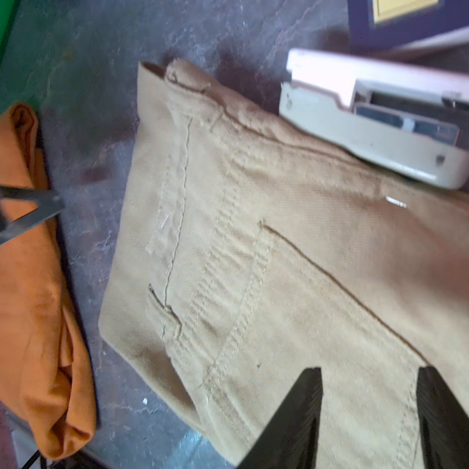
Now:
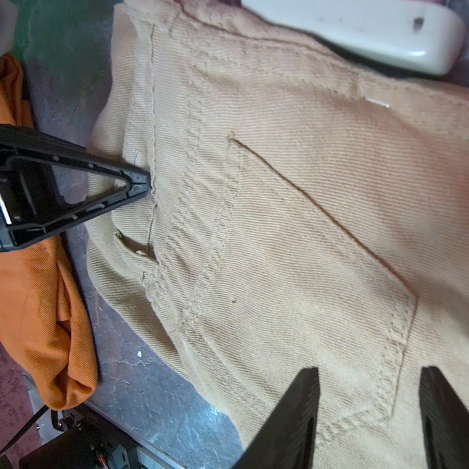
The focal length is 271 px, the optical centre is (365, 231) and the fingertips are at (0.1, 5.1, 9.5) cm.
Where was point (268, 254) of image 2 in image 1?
[294, 327]
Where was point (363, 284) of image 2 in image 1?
[383, 356]
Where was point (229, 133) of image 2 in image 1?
[261, 219]
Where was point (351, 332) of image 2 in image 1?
[372, 399]
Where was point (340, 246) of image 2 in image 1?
[364, 324]
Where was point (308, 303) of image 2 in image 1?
[331, 372]
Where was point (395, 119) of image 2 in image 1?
[414, 220]
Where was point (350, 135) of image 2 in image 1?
[374, 232]
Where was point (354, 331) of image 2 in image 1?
[375, 398]
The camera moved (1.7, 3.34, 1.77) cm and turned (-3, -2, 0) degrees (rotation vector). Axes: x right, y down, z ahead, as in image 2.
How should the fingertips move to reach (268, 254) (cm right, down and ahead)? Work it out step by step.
In image 1: (294, 327)
Lens distortion: small, but non-square pixels can throw off triangulation
Estimated depth ≈ 14.3 cm
Right of the camera = (x - centre x) · depth / focal length = (268 - 365) · 14.3 / 271 = -5.1 cm
Down from the camera = (y - centre y) · depth / focal length = (254 - 231) · 14.3 / 271 = 1.2 cm
From the fingertips = (right, down, depth) - fingertips = (-5.1, 1.2, 14.3) - (0.1, 5.1, 9.5) = (-5.2, -3.9, 4.8) cm
Between the fingers? no
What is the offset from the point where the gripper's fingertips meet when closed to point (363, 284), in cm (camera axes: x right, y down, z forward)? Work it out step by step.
In image 1: (383, 356)
Lens distortion: small
Without the rotation = (383, 356) rotated by (3, 2, 0) degrees = (392, 340)
Shift in y = 340 - 284 = 56 px
Pixels from centre = 340 - 231 = 109 px
Depth = (focal length · move down - pixels from centre · move ahead) / shift = (271 · 3.34 - 109 · 1.77) / 56 = (905.14 - 192.93) / 56 = 712.21 / 56 = 12.7 cm
Right of the camera ≈ -0.1 cm
Down from the camera ≈ 2.3 cm
From the fingertips = (right, down, depth) - fingertips = (-0.1, 2.3, 12.7) - (0.1, 5.1, 9.5) = (-0.2, -2.8, 3.2) cm
Between the fingers? no
